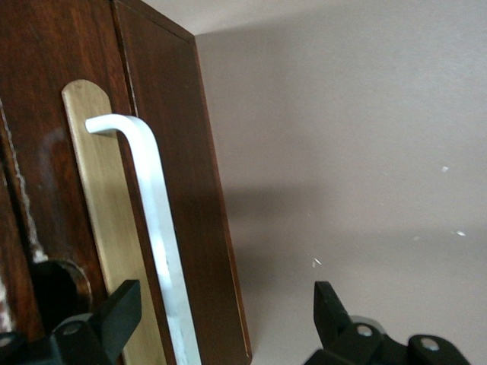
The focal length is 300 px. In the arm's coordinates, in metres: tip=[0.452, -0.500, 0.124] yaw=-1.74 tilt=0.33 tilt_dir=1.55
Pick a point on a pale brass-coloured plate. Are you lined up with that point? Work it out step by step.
Pale brass-coloured plate: pixel (103, 229)
Spot straight below the gripper: (280, 230)
Gap right in the image ≈ -0.055 m
Gap up in the image ≈ 0.042 m
Image right, in the arm's axes = (cos(yaw), sin(yaw)) = (cos(-1.74), sin(-1.74)) = (-0.168, -0.986)
Image up, in the arm's axes = (-sin(yaw), cos(yaw)) = (0.986, -0.168)
Move = gap right · image right + gap up · image up = -0.055 · (-0.168, -0.986) + 0.042 · (0.986, -0.168) = (0.051, 0.047) m
New position = tip + move = (0.452, -0.500) + (0.051, 0.047) = (0.503, -0.453) m
Length of the move = √(0.051² + 0.047²) = 0.069 m
Lined up (within 0.02 m)? 0.069 ≥ 0.02, so no
